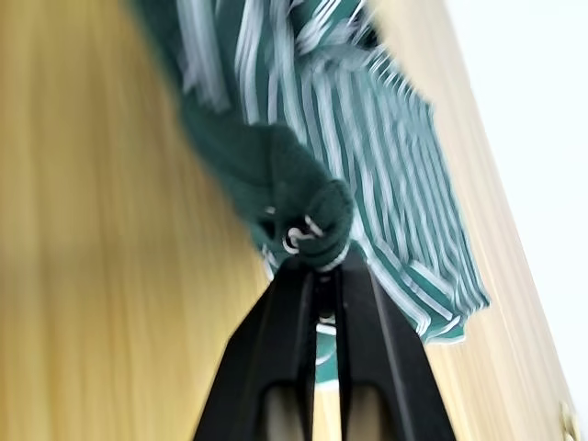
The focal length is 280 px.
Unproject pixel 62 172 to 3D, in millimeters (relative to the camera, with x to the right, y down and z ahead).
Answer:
(-90, -25, 107)

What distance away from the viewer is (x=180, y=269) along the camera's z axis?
0.13 m

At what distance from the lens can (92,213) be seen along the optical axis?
0.11 metres

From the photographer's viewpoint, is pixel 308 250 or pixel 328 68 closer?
pixel 308 250

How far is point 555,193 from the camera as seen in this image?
55.9 centimetres

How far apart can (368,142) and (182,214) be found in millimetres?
177

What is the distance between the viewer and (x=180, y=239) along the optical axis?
0.13 metres

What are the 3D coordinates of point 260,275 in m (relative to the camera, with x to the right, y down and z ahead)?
(-0.020, 0.021, 0.150)

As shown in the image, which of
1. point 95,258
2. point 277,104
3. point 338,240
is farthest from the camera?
point 277,104

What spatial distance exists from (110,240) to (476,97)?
2.273ft

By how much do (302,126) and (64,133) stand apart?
0.13 meters

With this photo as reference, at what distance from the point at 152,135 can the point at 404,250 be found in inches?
8.18

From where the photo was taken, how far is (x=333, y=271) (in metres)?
0.07

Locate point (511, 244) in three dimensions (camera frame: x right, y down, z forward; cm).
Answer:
(40.4, 1.6, 52.6)

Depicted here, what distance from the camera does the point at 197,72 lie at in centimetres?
14.2

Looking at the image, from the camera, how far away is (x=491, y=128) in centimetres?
59.7

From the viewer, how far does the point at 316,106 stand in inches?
7.96

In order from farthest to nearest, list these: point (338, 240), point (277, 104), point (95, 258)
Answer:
point (277, 104) > point (95, 258) > point (338, 240)

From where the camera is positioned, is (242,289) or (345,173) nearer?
(242,289)

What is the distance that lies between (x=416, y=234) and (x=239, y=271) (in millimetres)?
190

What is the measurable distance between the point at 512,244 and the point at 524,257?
0.230 ft

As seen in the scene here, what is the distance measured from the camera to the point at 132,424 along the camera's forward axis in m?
0.10

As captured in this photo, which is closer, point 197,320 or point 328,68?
point 197,320
